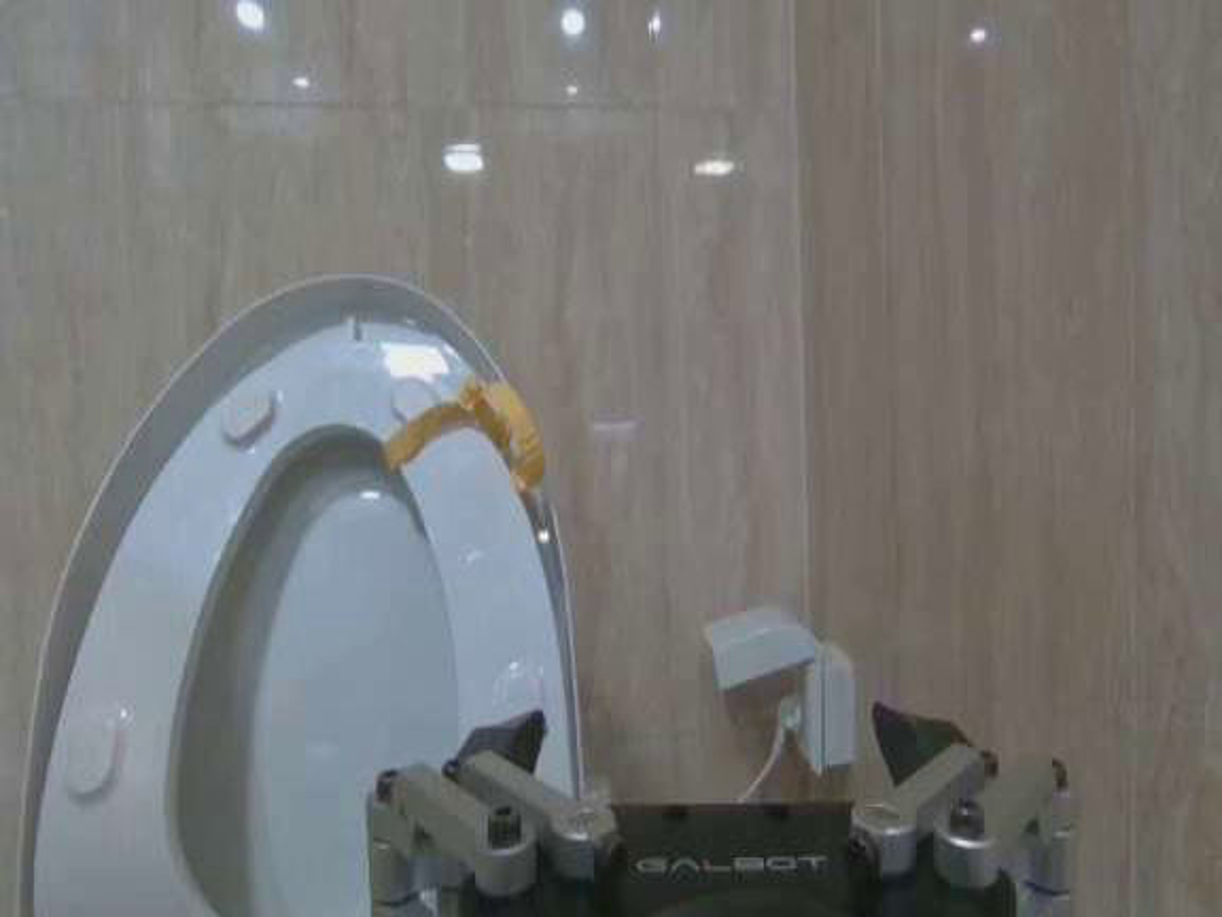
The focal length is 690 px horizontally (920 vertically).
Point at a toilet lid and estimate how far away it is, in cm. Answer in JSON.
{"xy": [289, 616], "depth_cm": 56.4}
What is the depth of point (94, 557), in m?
0.512
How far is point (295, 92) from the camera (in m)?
0.814
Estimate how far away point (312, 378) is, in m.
0.564
